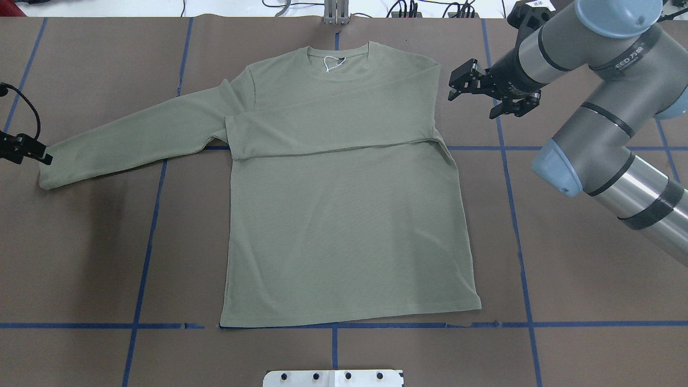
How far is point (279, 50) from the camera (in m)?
1.00
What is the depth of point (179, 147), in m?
0.89
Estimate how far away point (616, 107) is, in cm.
46.6
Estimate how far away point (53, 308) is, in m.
0.76
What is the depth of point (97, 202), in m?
0.84
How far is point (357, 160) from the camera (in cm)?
88.2
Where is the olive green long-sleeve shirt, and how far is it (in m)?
(343, 206), 0.850 m
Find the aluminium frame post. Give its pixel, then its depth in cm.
(336, 12), 99.2 cm
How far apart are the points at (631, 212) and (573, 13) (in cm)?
25.9
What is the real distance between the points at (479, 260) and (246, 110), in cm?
64.6
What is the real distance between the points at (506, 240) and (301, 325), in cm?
47.3
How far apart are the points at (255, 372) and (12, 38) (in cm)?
107.9
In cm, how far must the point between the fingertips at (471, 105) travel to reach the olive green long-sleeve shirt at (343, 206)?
34.1
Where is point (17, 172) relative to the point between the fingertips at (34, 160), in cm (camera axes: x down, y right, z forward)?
2.7, -5.6, 2.1
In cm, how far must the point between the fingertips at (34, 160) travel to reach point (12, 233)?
16.4
